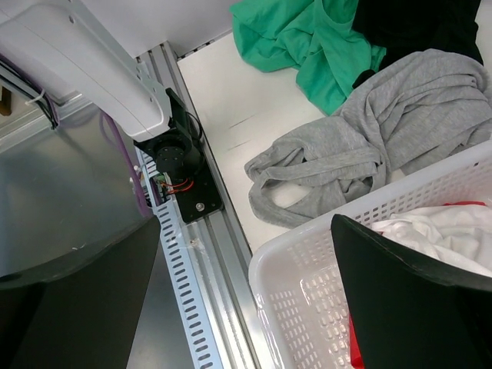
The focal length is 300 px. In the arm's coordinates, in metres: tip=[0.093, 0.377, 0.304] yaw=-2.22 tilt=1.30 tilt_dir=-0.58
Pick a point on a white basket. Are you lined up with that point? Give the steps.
White basket: at (294, 276)
Where the gripper would land if it went straight down: (300, 281)
Error right in the picture ≈ -0.006 m
Error up in the picture ≈ 0.006 m
Picture right, in the arm's axes = (cos(yaw), sin(yaw)) = (cos(-2.22), sin(-2.22)) = (-0.605, -0.797)
Picture up, in the arm's axes = (-sin(yaw), cos(yaw)) = (0.797, -0.605)
Move = error right × picture right + error up × picture up = -0.006 × (-0.605, -0.797) + 0.006 × (0.797, -0.605) = (0.008, 0.001) m
Goal = tip + move = (0.093, 0.377) + (0.008, 0.001) = (0.101, 0.378) m
Distance to move = √(0.008² + 0.001²) = 0.008 m
Lined up (within 0.02 m)? 0.008 < 0.02, so yes
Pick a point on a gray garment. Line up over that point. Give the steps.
Gray garment: at (423, 109)
Where the gripper would land if it went straight down: (300, 281)
Error right in the picture ≈ 0.180 m
Error up in the picture ≈ 0.206 m
Picture right, in the arm's axes = (cos(yaw), sin(yaw)) = (cos(-2.22), sin(-2.22)) = (-0.605, -0.797)
Picture up, in the arm's axes = (-sin(yaw), cos(yaw)) = (0.797, -0.605)
Move = error right × picture right + error up × picture up = 0.180 × (-0.605, -0.797) + 0.206 × (0.797, -0.605) = (0.055, -0.268) m
Goal = tip + move = (0.093, 0.377) + (0.055, -0.268) = (0.148, 0.109) m
Distance to move = √(0.055² + (-0.268)²) = 0.274 m
Already lined up (within 0.02 m)? 0.274 ≥ 0.02, so no
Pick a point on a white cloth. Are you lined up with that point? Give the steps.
White cloth: at (453, 234)
Where the gripper would land if it went straight down: (300, 281)
Error right in the picture ≈ 0.159 m
Error up in the picture ≈ 0.028 m
Picture right, in the arm's axes = (cos(yaw), sin(yaw)) = (cos(-2.22), sin(-2.22)) = (-0.605, -0.797)
Picture up, in the arm's axes = (-sin(yaw), cos(yaw)) = (0.797, -0.605)
Move = error right × picture right + error up × picture up = 0.159 × (-0.605, -0.797) + 0.028 × (0.797, -0.605) = (-0.074, -0.144) m
Goal = tip + move = (0.093, 0.377) + (-0.074, -0.144) = (0.019, 0.233) m
Distance to move = √((-0.074)² + (-0.144)²) = 0.162 m
Lined up (within 0.02 m)? 0.162 ≥ 0.02, so no
